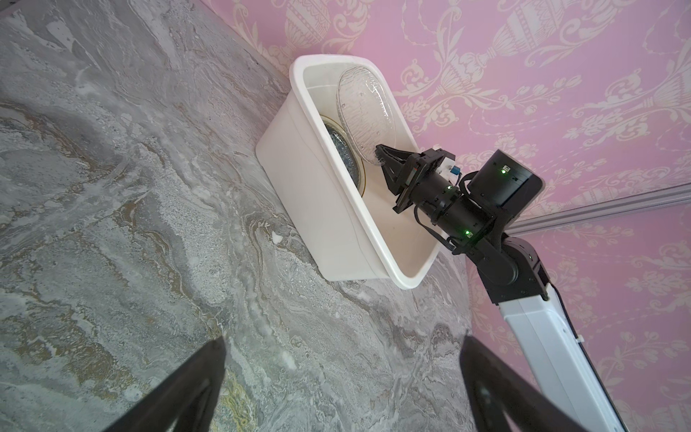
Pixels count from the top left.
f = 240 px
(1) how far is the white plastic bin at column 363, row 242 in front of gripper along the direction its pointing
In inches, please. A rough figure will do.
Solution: 9 in.
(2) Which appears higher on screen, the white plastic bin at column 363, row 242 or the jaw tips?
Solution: The white plastic bin at column 363, row 242.
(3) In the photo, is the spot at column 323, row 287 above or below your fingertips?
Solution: Above.
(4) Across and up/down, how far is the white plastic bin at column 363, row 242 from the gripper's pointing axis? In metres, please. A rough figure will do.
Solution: 0.03 m right, 0.10 m down.
